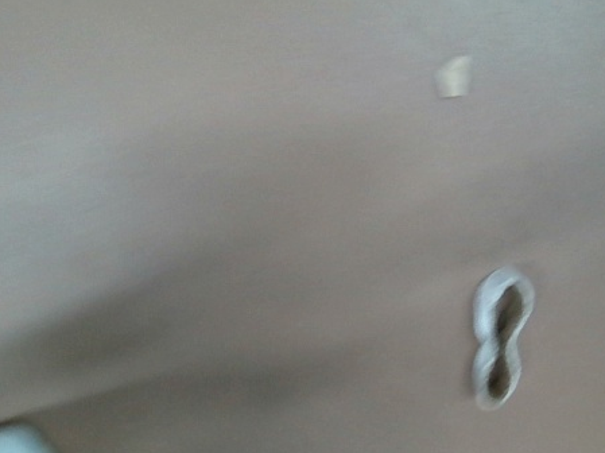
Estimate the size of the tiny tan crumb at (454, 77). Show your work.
Physical span ~ 1.7 cm
Endpoints: (454, 57), (454, 97)
Span in pixels = 97 - 57 = 40 px
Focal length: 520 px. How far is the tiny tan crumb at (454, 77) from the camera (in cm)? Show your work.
Distance from the camera = focal length * physical span / span in pixels = 520 * 1.7 / 40 = 22.1 cm
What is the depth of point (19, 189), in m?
0.251
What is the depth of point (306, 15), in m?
0.224
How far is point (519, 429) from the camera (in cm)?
30.2
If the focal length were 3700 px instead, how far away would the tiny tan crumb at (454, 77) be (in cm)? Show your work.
Distance from the camera = focal length * physical span / span in pixels = 3700 * 1.7 / 40 = 157.2 cm
